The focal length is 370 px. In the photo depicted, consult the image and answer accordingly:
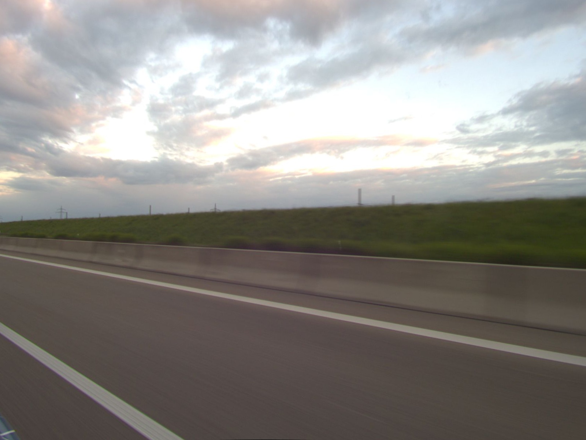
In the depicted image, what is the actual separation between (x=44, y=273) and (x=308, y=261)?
30.4 ft

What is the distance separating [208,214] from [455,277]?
1893 inches

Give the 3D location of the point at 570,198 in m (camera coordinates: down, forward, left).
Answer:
(-1.46, 27.03, -19.36)

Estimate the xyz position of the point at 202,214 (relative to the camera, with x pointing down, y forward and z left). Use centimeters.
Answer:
(-77, 5242, 1326)

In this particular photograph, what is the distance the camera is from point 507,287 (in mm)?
5554

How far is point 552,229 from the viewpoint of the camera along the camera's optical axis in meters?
25.0

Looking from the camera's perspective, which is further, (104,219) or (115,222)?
(104,219)

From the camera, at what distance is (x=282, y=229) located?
3841 cm

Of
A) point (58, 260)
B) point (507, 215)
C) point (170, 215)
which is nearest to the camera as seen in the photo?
point (58, 260)

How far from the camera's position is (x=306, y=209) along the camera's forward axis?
135 feet

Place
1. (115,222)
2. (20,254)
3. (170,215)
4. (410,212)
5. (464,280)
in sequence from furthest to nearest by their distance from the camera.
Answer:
(115,222)
(170,215)
(410,212)
(20,254)
(464,280)

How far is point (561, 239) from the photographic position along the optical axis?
78.1 feet

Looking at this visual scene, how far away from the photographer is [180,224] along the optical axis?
51.8 m

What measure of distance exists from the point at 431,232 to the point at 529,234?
6184 mm

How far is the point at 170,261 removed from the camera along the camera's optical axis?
10.8 metres

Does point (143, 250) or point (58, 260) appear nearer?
point (143, 250)

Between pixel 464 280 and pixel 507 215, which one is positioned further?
pixel 507 215

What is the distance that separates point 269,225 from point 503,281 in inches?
1386

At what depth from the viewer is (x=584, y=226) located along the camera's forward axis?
2421cm

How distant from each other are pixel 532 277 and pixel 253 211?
4228 cm

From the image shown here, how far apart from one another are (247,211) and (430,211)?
922 inches

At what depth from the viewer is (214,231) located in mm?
44891

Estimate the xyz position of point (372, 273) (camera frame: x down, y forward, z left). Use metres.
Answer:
(0.97, 6.88, -1.45)
